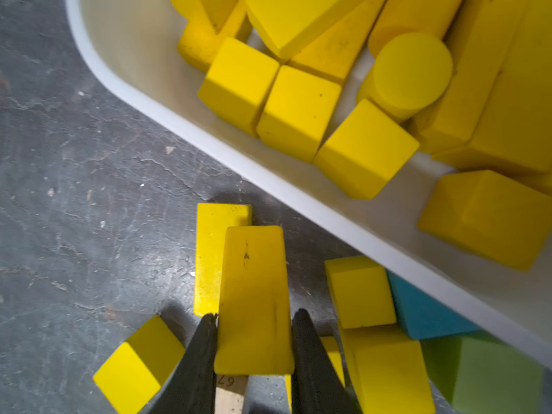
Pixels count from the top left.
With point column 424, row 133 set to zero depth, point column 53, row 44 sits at 3.2 cm.
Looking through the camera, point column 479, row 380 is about 10.8 cm away.
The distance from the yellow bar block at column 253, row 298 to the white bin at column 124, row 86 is 8.7 cm.
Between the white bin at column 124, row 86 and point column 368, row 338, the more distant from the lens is point column 368, row 338.
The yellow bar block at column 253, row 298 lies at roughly 9.4 cm from the camera.
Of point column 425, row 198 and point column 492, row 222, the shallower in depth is point column 492, row 222.
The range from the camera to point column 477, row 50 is 10.3 cm.
